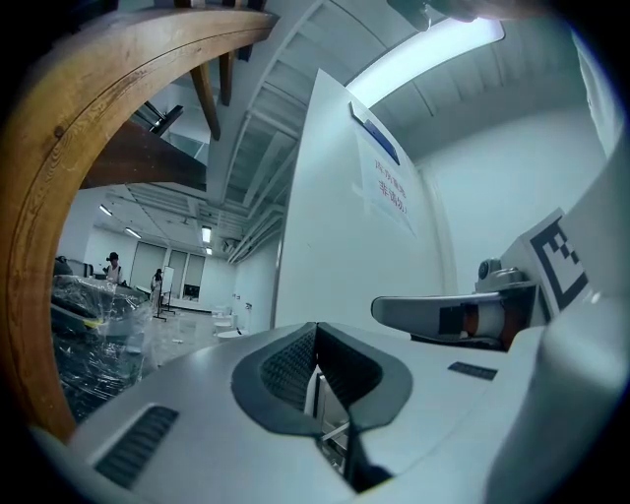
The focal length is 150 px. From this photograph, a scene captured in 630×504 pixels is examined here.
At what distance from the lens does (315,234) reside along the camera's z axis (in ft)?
0.606

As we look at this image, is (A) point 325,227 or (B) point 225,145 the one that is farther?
(B) point 225,145

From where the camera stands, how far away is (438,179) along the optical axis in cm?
74.8

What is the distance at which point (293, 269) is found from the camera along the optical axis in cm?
15.8

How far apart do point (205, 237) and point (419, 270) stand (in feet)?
12.979

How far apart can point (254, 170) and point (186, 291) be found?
3961mm

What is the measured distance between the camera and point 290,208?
0.169 metres

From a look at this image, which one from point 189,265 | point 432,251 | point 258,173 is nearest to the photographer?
point 432,251

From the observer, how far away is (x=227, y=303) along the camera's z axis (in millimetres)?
3749

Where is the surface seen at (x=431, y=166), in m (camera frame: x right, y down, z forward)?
(0.799, -0.588, 0.787)

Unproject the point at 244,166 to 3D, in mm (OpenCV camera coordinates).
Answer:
(-879, -1055, 1589)

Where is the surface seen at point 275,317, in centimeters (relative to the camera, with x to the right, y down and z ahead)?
(-4.0, 6.5, 13.7)

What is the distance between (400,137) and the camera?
39.52 inches

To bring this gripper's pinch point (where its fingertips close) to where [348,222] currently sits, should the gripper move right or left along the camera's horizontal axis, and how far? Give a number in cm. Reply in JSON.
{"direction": "right", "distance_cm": 4.5}

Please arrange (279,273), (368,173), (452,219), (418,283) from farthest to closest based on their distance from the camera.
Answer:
(452,219) → (418,283) → (368,173) → (279,273)

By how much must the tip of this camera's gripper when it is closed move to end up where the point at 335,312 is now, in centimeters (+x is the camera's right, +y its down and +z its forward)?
(1.7, 2.5, 7.2)

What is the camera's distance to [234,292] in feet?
12.838

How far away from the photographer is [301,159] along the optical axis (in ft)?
0.636

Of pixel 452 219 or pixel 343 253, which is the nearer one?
pixel 343 253

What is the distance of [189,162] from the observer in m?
0.808

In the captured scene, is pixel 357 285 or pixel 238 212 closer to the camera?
pixel 357 285

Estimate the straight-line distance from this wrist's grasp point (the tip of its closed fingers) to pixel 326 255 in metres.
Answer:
0.093

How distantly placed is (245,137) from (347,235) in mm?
1683

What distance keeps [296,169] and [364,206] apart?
0.486 ft

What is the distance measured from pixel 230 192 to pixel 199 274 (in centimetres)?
292.0

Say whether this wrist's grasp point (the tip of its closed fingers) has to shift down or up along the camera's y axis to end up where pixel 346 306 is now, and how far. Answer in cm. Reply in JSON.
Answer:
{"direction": "down", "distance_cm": 2.2}

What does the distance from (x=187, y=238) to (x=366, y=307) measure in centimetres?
436.0
